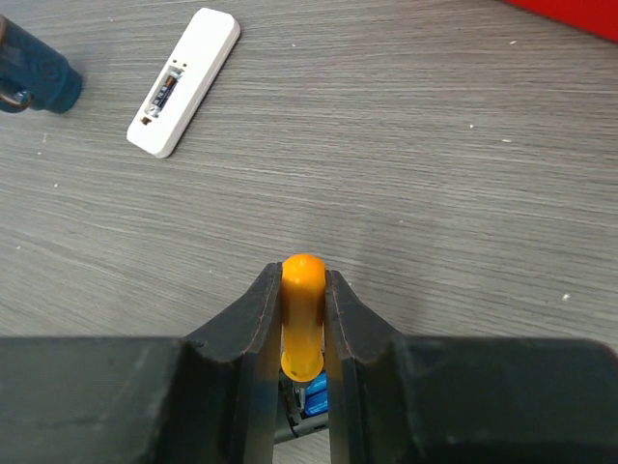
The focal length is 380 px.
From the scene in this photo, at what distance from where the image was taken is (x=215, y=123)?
30.6 centimetres

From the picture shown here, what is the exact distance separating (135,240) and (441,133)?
0.249 metres

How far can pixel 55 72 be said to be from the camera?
0.362 meters

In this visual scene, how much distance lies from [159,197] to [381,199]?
185 millimetres

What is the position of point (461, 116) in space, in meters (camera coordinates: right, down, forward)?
(0.092, -0.070, 0.230)

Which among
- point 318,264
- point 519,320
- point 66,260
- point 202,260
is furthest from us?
point 66,260

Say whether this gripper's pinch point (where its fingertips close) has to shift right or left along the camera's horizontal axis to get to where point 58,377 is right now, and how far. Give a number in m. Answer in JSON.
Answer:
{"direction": "left", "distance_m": 0.019}

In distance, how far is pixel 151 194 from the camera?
1.038 feet

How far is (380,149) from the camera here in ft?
0.805

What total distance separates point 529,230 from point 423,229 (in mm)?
55

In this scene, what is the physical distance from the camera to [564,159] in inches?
7.96

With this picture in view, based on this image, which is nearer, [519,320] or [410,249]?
[519,320]

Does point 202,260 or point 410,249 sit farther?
point 202,260

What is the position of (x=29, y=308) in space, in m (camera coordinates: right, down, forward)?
(-0.259, 0.071, 0.345)

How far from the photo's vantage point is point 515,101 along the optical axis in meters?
0.219

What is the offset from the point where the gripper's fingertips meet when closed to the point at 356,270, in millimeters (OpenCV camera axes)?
(31, 6, 84)

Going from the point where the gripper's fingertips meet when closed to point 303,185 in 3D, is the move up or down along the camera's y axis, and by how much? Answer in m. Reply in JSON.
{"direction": "up", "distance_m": 0.050}

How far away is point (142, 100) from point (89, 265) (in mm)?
158

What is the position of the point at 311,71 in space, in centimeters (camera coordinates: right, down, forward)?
(0.1, -12.0, 28.1)

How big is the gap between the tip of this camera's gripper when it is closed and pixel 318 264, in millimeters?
20

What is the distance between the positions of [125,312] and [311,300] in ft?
0.751

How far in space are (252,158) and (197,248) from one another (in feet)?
0.262

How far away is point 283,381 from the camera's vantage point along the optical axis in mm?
221

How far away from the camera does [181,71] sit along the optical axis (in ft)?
1.015

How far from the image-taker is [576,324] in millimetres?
184

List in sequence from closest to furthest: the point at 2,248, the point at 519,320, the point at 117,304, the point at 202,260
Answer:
the point at 519,320
the point at 202,260
the point at 117,304
the point at 2,248
